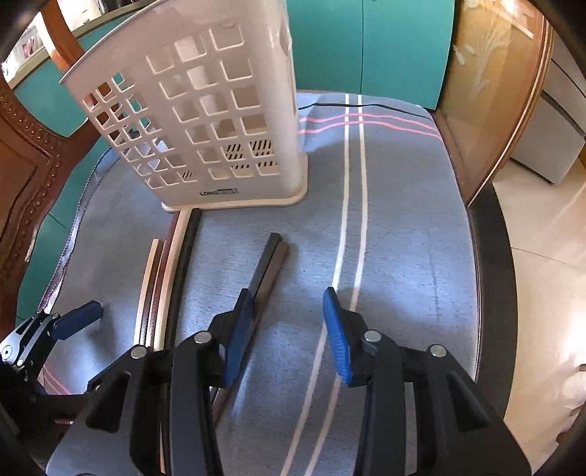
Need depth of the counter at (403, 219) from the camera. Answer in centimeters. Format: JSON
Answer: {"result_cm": 13.6}
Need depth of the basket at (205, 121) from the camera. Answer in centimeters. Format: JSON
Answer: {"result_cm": 10.2}
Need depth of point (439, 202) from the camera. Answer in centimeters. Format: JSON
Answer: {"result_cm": 13.5}
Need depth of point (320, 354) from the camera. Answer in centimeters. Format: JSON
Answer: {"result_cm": 10.9}
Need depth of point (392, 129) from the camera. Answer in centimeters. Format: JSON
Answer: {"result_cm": 17.3}
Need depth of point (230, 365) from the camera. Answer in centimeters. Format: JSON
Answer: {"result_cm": 7.1}
